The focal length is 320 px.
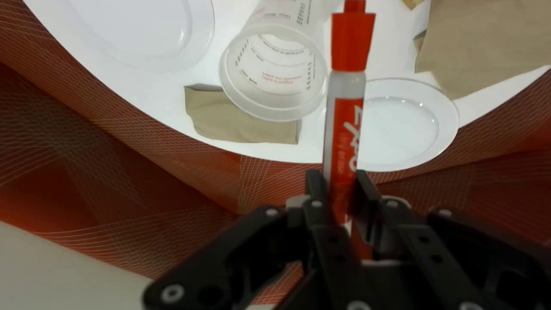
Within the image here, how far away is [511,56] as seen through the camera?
12.63 inches

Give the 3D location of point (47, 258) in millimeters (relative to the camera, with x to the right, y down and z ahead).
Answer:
(-706, 314, 968)

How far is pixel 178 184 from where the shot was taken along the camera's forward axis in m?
1.259

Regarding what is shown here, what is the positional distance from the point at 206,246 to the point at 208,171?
3.532 feet

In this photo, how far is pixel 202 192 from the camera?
4.313 feet

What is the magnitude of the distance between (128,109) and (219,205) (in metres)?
0.614

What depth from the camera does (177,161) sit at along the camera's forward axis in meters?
1.129

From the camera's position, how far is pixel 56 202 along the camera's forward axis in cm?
88.8

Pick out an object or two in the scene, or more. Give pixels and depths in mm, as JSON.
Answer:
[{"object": "marker", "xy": [342, 129], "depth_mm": 143}]

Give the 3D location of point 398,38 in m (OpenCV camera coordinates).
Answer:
(0.127, -0.123, 0.333)

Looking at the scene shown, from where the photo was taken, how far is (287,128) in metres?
0.474

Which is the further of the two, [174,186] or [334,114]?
[174,186]

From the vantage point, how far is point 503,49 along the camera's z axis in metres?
0.316

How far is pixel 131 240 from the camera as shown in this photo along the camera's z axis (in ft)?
3.479

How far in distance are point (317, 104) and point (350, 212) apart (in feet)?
0.490

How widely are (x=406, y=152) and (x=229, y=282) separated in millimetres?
447

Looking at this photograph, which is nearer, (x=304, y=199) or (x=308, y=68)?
(x=304, y=199)

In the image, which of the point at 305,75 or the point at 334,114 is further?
the point at 305,75
